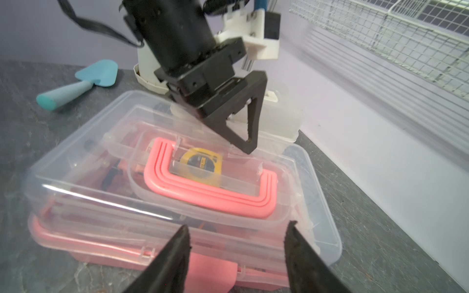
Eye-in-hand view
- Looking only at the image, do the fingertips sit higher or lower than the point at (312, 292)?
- Higher
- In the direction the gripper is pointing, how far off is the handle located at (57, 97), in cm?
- Roughly 22.0 cm
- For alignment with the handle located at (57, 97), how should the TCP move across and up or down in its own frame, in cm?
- 30.6 cm to the left, 2.8 cm up
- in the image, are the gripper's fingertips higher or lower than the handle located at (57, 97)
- Lower
